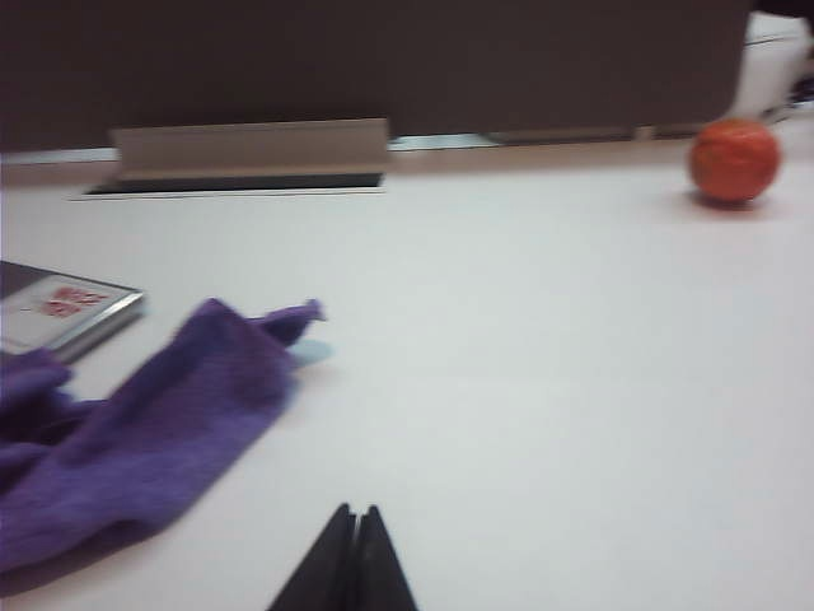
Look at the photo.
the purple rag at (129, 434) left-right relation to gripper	Left.
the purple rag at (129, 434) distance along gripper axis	15.7 cm.
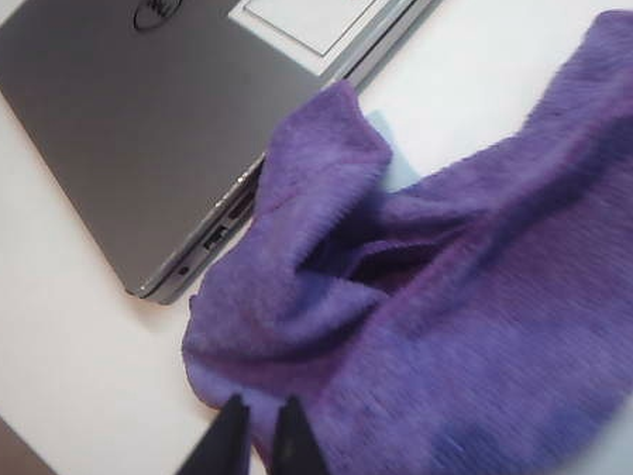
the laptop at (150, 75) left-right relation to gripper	Left.
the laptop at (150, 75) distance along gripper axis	27.7 cm.
